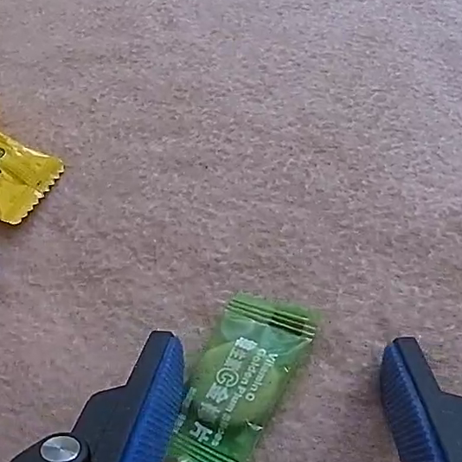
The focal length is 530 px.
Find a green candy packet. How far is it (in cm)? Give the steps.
Location: (261, 340)
Edges: (196, 363), (276, 405)
Apparent span = sqrt((276 - 196)**2 + (405 - 363)**2) = 90 px
Real span ~ 2.1 cm
Distance = focal length * real span / apparent span = 530 * 2.1 / 90 = 12.4 cm
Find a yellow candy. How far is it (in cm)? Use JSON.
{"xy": [6, 176], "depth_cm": 15.1}
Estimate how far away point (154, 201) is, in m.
0.152
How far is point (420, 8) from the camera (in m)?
0.200
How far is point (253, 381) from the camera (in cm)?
11.9
